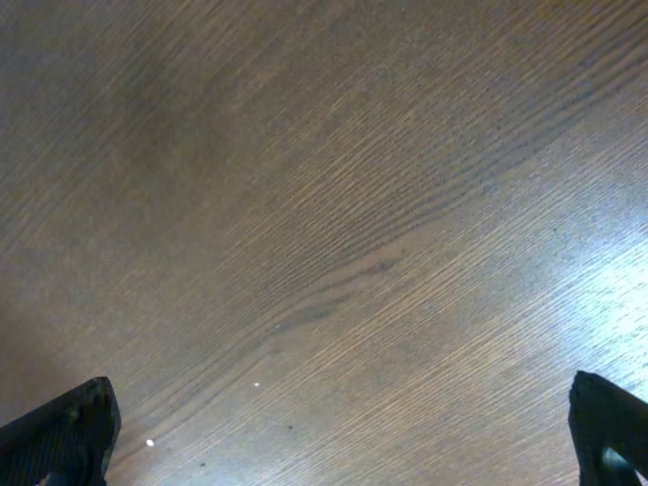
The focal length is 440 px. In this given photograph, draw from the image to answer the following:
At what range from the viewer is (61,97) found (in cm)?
28.2

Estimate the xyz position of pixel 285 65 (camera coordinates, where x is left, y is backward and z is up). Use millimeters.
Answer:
(23, -258, 105)

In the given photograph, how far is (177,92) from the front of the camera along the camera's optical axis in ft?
0.89

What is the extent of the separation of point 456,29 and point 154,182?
20.5cm

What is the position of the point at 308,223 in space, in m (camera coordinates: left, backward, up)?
(0.010, -0.275, 0.012)

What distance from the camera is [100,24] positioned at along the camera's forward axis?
269mm

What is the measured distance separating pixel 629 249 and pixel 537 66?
0.385 ft

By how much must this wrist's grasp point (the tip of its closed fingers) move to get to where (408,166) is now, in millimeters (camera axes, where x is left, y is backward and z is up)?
(-49, -164, 80)

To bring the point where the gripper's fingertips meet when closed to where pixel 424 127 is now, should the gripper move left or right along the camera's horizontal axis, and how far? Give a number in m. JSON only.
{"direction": "right", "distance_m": 0.058}

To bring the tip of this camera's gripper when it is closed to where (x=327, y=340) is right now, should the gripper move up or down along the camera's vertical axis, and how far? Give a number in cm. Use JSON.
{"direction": "down", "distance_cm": 3.0}

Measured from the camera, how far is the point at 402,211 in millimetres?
265

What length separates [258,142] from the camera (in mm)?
269

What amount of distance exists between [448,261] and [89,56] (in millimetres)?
258

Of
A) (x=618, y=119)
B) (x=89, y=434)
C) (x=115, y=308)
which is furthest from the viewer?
(x=115, y=308)

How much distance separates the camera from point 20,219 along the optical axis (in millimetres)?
304

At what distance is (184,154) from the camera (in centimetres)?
27.7

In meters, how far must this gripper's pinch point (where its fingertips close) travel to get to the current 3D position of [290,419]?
0.23

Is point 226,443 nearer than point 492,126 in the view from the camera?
No

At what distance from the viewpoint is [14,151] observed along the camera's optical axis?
0.966ft

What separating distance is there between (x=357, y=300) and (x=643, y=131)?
18.8 cm

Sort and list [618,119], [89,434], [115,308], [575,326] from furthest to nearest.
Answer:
[115,308] > [575,326] > [618,119] > [89,434]

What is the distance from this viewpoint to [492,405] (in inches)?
11.05

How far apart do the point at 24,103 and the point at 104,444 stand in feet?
0.94

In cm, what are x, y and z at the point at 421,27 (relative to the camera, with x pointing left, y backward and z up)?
(-5.5, -24.3, 12.1)

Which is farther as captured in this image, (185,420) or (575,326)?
(185,420)

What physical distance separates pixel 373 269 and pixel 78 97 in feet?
0.71

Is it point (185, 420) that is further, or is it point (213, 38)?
point (185, 420)
